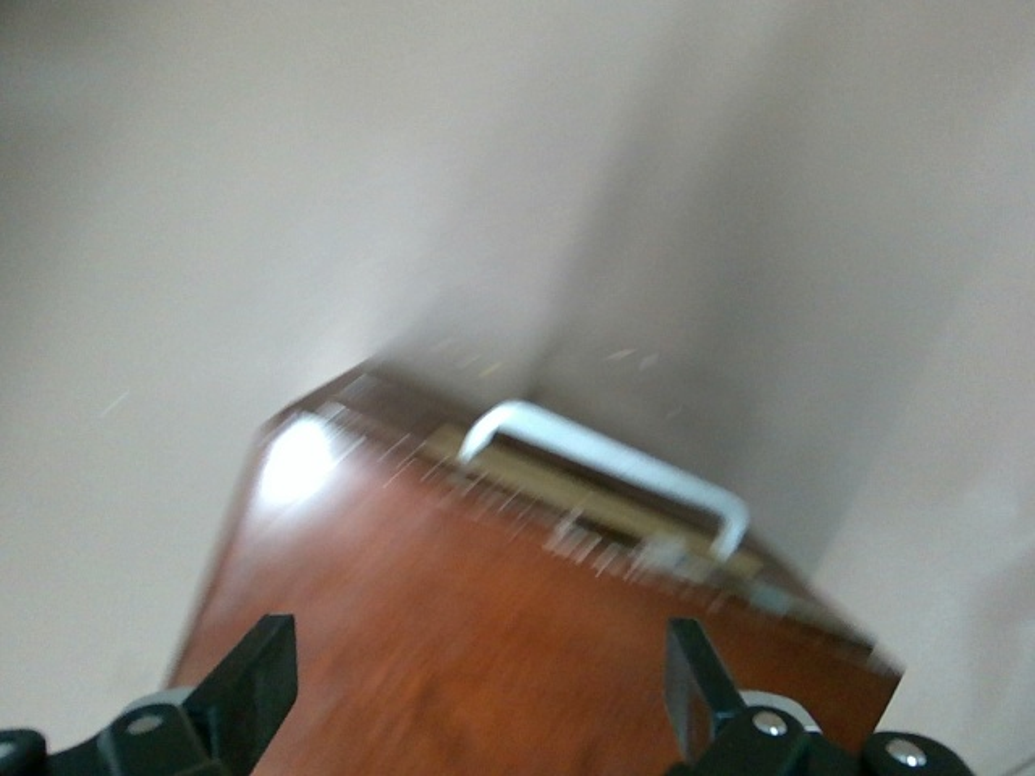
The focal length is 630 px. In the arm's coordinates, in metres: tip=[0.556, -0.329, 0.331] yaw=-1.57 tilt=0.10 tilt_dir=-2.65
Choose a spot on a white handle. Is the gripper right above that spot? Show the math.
White handle: pixel (523, 421)
Spot straight below the gripper: (487, 451)
Error right in the picture ≈ 0.020 m
Error up in the picture ≈ 0.016 m
Picture right, in the arm's axes = (cos(yaw), sin(yaw)) = (cos(-1.57), sin(-1.57)) = (0.001, -1.000)
Picture up, in the arm's axes = (-sin(yaw), cos(yaw)) = (1.000, 0.001)
Move = error right × picture right + error up × picture up = 0.020 × (0.001, -1.000) + 0.016 × (1.000, 0.001) = (0.016, -0.020) m
Goal = tip + move = (0.556, -0.329) + (0.016, -0.020) = (0.572, -0.349) m
Distance to move = √(0.016² + (-0.020)²) = 0.026 m
Lined up (within 0.02 m)? 0.026 ≥ 0.02, so no
